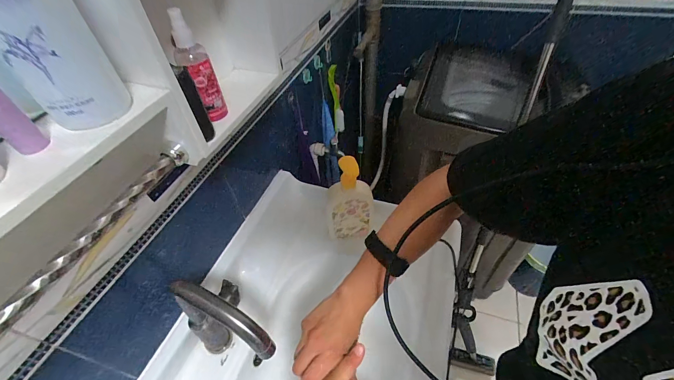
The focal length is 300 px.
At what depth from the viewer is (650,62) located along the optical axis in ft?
3.01

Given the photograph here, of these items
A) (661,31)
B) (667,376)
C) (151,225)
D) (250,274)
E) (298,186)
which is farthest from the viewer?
(661,31)

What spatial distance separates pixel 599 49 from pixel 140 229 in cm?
123.9

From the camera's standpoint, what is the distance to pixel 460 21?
0.97 meters

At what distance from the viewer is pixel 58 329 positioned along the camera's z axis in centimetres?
35.0

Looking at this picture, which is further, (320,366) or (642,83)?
(642,83)

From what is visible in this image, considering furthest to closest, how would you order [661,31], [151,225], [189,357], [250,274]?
[661,31] > [250,274] > [189,357] > [151,225]

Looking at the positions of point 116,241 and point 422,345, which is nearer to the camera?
point 116,241

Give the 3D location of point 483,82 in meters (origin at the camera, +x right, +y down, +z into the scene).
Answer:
(0.517, -0.378, 1.053)

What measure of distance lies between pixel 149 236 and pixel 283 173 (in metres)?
0.40

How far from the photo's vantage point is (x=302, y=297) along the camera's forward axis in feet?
2.29

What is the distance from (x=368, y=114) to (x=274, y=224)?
72.5cm

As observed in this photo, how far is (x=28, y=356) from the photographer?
0.32 metres

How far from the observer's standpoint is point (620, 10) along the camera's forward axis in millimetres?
823

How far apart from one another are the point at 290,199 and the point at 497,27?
824 mm

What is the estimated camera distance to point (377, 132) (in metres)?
1.36

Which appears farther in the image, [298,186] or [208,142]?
[298,186]

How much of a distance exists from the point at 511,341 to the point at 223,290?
119.2 cm

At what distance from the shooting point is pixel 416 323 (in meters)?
0.60

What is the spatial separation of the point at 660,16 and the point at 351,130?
0.98 m

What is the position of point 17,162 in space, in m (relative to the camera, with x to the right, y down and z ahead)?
(-0.256, -0.022, 0.240)

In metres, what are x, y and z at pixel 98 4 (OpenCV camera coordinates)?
(-0.211, -0.164, 0.265)

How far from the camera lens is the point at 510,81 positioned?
104.7 centimetres
